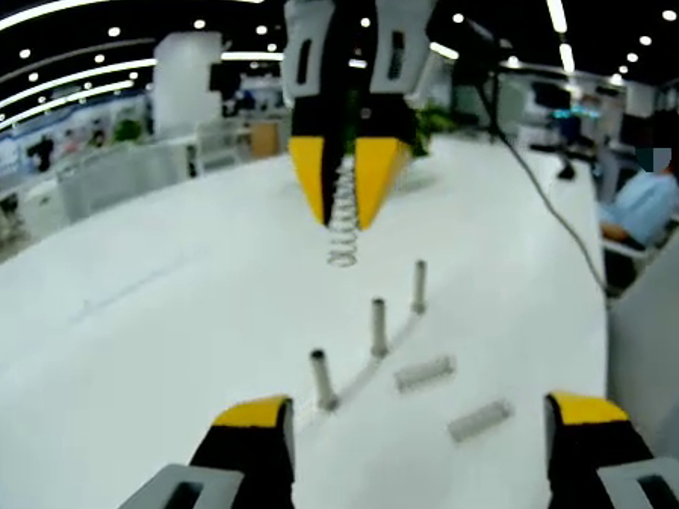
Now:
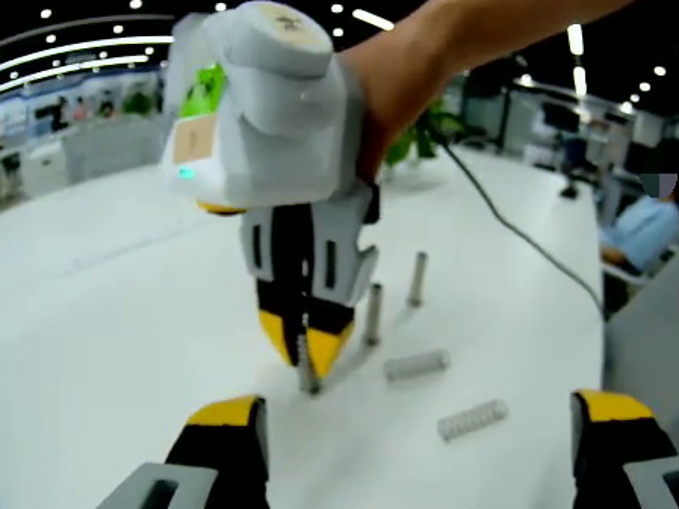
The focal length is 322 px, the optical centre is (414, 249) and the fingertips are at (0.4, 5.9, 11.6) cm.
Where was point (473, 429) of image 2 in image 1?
[482, 428]
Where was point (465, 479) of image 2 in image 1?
[476, 477]
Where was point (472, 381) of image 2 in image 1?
[479, 381]
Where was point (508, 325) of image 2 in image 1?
[511, 320]
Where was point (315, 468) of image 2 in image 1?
[336, 478]
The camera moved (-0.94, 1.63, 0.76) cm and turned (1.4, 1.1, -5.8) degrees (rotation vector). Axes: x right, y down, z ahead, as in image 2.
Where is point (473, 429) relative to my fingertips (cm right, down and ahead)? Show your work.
In image 1: (482, 428)
Lens distortion: large, but it has little effect on this depth
Without the rotation = (482, 428) rotated by (-1.4, -1.1, 5.8) degrees = (457, 444)
Shift in x = 457 - 473 = -16 px
Pixels from centre = 457 - 414 = 43 px
Depth = (focal length * move right - pixels from centre * move ahead) / shift = (322 * (-0.94) - 43 * 0.76) / (-16) = (-302.68 - 32.68) / (-16) = -335.36 / (-16) = 21.0 cm
Right of the camera ~ 4.4 cm
Down from the camera ~ 13.4 cm
From the fingertips = (right, down, depth) - fingertips = (4.4, 13.4, 21.0) - (0.4, 5.9, 11.6) = (4.0, 7.5, 9.4) cm
If I closed now, would that point be between the fingertips? no
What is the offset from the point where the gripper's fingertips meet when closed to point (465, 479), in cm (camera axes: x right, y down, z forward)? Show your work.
In image 1: (476, 477)
Lens distortion: too large to triangulate
Depth ~ 16.3 cm
Right of the camera ~ 3.2 cm
Down from the camera ~ 14.5 cm
From the fingertips = (right, down, depth) - fingertips = (3.2, 14.5, 16.3) - (0.4, 5.9, 11.6) = (2.8, 8.6, 4.7) cm
If I closed now, would that point be between the fingertips? no
